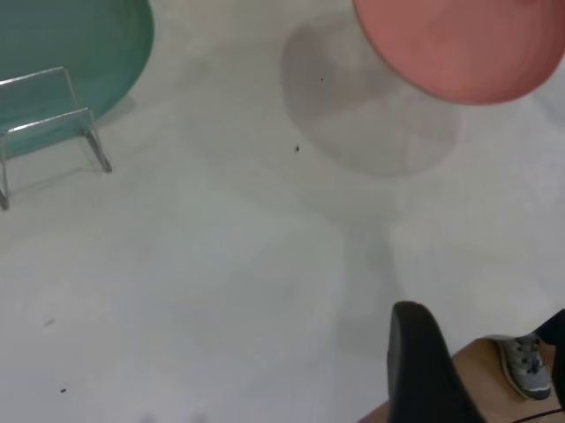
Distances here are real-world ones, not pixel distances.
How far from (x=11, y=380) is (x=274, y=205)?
0.814 ft

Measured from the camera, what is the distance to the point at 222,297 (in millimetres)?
451

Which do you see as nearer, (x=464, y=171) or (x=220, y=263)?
(x=220, y=263)

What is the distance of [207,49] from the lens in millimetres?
536

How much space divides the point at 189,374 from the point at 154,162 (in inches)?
7.24

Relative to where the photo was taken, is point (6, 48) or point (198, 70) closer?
point (6, 48)

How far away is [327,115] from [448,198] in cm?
15.3

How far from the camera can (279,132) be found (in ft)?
1.73

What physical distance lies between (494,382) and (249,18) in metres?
1.36

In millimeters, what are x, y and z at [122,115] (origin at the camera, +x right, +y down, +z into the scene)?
(-147, -92, 482)

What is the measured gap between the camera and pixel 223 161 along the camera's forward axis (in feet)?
1.63

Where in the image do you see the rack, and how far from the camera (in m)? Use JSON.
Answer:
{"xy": [96, 150], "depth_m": 0.463}

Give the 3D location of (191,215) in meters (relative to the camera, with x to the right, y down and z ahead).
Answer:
(-0.084, -0.002, 0.468)

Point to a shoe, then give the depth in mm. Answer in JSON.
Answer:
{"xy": [525, 367], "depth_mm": 1511}

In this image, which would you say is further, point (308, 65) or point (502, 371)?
point (502, 371)

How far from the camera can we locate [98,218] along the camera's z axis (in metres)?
0.44

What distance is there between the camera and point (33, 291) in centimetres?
40.8

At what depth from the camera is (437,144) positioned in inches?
23.04

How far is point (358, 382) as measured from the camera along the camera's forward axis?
0.46 metres

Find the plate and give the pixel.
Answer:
[459,44]
